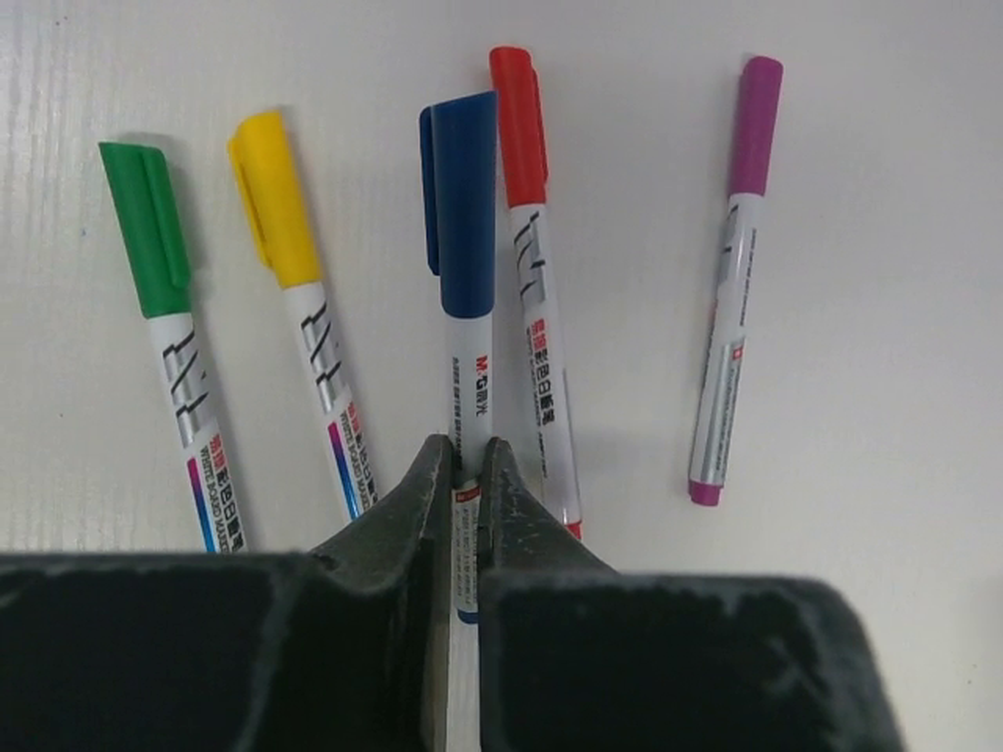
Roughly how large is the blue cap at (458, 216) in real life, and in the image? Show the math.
True size ~ 4.0 cm
Edges: (458, 99), (458, 317)
Size in pixels = 317 - 99 = 218 px
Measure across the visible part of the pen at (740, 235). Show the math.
True size ~ 14.3 cm
Edges: (704, 505), (764, 56)
Size in pixels = sqrt((764 - 704)**2 + (505 - 56)**2) = 453 px
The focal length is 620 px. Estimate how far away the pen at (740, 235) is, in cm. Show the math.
Distance = focal length * true size / size in pixels = 620 * 14.3 / 453 = 19.6 cm
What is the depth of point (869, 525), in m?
0.230
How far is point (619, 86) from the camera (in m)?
0.185
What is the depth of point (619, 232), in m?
0.189
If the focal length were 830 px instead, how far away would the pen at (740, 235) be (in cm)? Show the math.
Distance = focal length * true size / size in pixels = 830 * 14.3 / 453 = 26.2 cm
